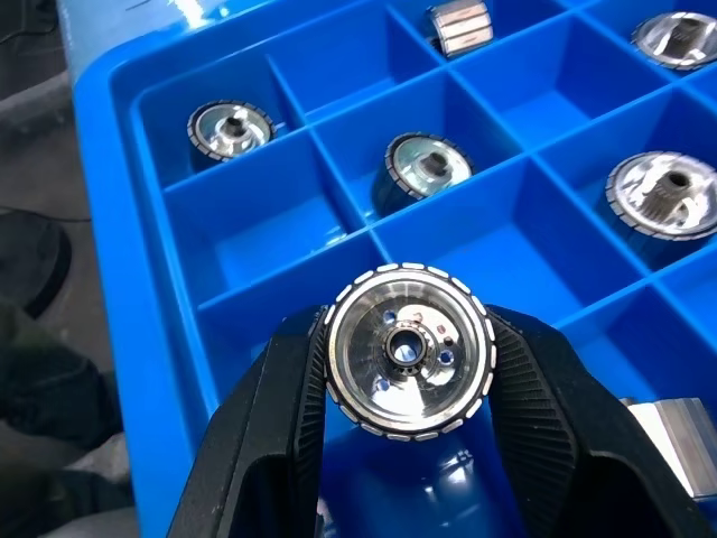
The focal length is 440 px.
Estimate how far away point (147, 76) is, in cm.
16.8
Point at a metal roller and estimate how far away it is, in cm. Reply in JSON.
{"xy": [409, 344], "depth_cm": 9.4}
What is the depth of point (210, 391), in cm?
10.8
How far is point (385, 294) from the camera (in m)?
0.096
